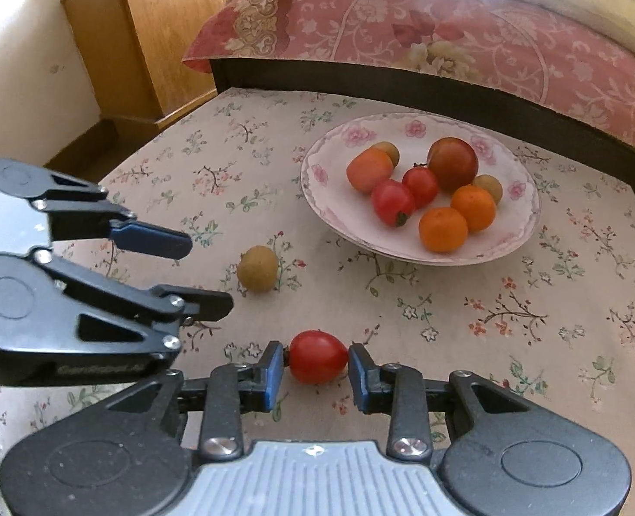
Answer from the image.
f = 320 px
1. Can you tell how far the surface at (310, 370) is from the camera? (Unit: cm) Roughly is fine. Return JSON.
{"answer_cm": 14}
2. Relative to the camera, is the surface at (60, 343) nearer than the surface at (368, 202)? Return JSON.
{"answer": true}
3. Find out if the surface at (508, 248) is farther than 40 centimeters from the camera
Return JSON.
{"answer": false}
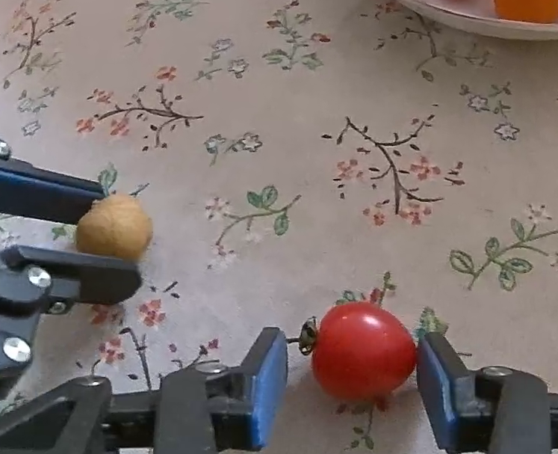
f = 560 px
4. Can you tell how far the surface at (140, 187) is from the camera? (Unit: cm) Roughly is fine. Return JSON.
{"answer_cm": 22}
5. Relative to the camera, is the surface at (134, 8) nearer than the surface at (90, 387)? Return JSON.
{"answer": false}
6. Find out if the surface at (21, 44) is farther than 16 centimeters from the camera
Return JSON.
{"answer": true}
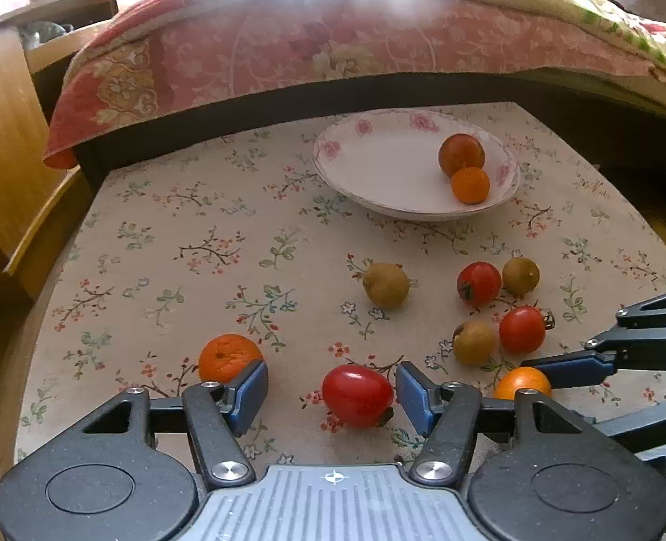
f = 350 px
7. Can you tell how far the surface at (267, 337) is from the camera? (Unit: cm) Roughly is fine. Return JSON.
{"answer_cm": 20}
8. Relative to the camera, is the surface at (423, 181) nearer than the surface at (618, 189)? Return JSON.
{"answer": true}
9. Find out if the surface at (611, 250) is farther than 10 centimeters from the camera
Return JSON.
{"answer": true}
